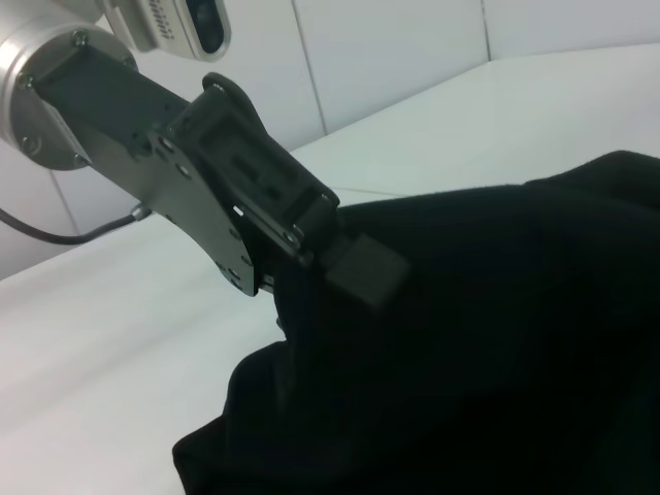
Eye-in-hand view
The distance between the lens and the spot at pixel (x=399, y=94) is 103.9 cm.
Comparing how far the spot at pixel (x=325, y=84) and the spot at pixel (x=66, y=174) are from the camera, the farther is the spot at pixel (x=325, y=84).
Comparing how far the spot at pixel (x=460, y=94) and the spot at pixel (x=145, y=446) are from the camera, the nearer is the spot at pixel (x=145, y=446).
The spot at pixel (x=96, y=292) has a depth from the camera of 57.6 cm.
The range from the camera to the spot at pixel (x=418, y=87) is 106.1 cm.
